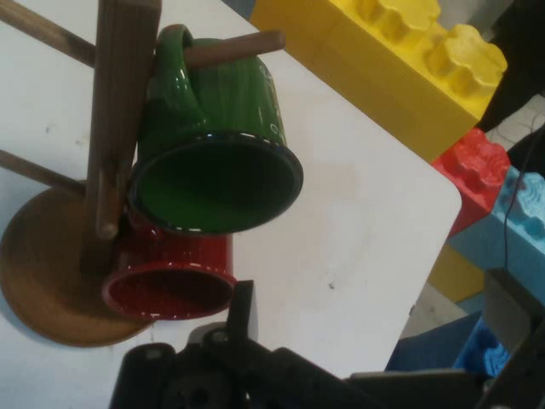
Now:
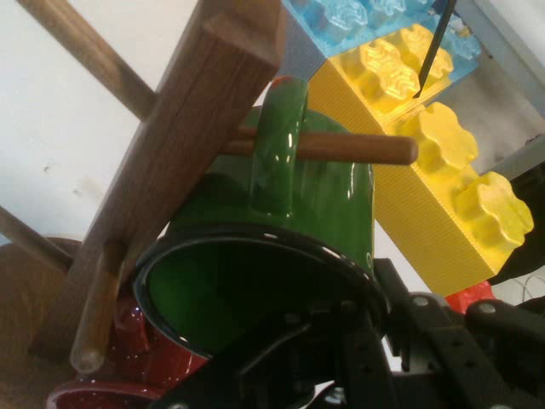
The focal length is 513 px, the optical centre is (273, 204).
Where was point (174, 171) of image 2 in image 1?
[127, 98]
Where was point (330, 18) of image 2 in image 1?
out of view
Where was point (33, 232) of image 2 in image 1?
[51, 173]
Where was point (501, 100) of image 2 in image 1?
out of view
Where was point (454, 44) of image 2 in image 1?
out of view
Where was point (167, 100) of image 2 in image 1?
[102, 50]
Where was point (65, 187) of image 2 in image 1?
[68, 141]
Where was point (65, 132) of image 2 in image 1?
[53, 95]
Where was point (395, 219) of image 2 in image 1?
[377, 95]
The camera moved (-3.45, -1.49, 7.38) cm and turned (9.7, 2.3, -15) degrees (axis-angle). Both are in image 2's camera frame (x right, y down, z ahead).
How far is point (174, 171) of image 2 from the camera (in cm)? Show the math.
Match in image 1: (127, 98)
Lens distortion: small
With the camera's turn undone = (127, 98) rotated by (-9.7, -2.3, 15) degrees = (130, 149)
Disparity in x = 130 - 174 = -44 px
Pixels from centre = 130 - 273 = -143 px
Depth = (focal length * move right - pixels from centre * move ahead) / disparity = (513 * (-3.45) - (-143) * 7.38) / (-44) = (-1769.85 - (-1055.34)) / (-44) = -714.51 / (-44) = 16.2 cm
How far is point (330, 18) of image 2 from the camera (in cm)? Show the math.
Match in image 1: out of view, so can't triangulate
Depth ≈ 82.9 cm
